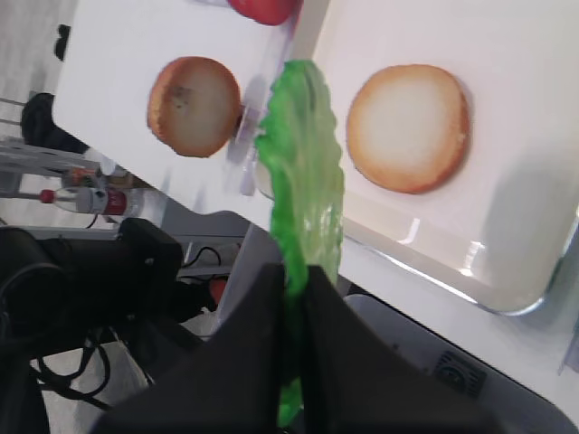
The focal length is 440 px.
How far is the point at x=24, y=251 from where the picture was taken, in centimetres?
Seen from the camera, the point at x=24, y=251 lies at a depth of 41.6 centimetres.
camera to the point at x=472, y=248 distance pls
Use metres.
From the lens, the point at x=472, y=248 is about 0.309 metres away.
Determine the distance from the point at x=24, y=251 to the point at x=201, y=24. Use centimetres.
As the crow flies, the point at x=24, y=251 to the point at x=201, y=24 is 29.9 centimetres.
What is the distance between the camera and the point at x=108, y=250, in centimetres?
From where the picture was taken, the point at x=108, y=250 is about 48.6 centimetres away.
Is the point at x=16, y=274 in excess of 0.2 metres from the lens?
yep
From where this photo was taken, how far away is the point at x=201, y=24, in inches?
Measured from the camera, the point at x=201, y=24 is 19.7 inches away.
